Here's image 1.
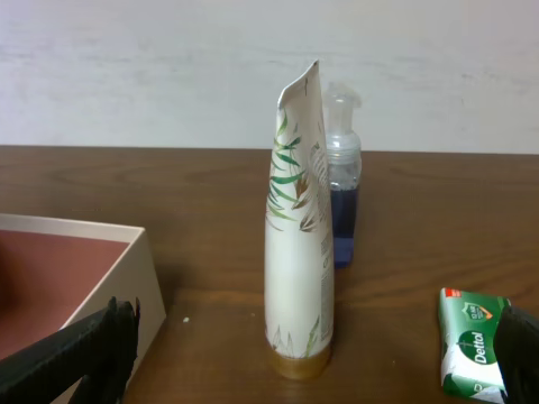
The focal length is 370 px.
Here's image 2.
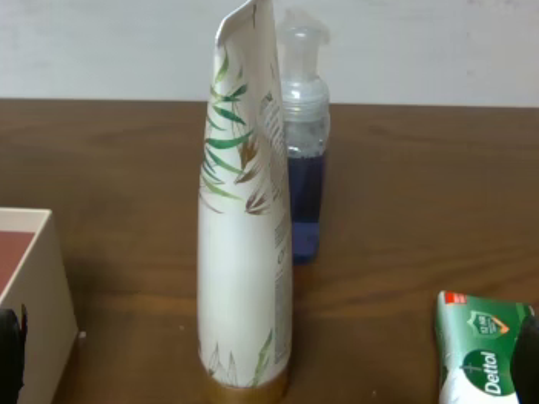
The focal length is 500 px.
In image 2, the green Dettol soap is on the right.
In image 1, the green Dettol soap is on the right.
